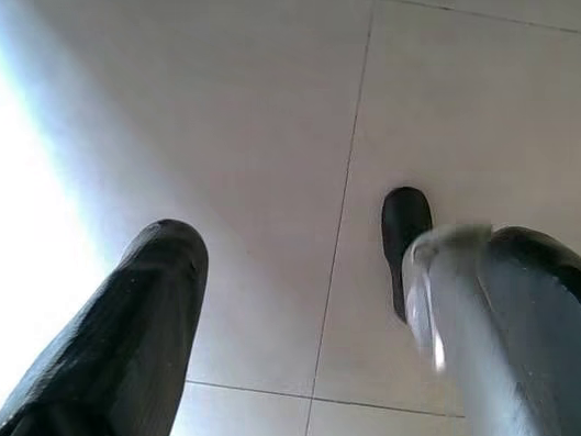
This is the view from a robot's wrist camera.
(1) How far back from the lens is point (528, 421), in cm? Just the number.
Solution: 7.8
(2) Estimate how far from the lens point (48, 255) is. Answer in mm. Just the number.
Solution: 662
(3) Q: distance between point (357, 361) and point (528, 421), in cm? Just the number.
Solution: 60.7
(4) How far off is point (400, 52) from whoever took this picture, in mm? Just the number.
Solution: 595
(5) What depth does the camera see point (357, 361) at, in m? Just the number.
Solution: 0.656
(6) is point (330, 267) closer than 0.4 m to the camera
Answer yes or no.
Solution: No.
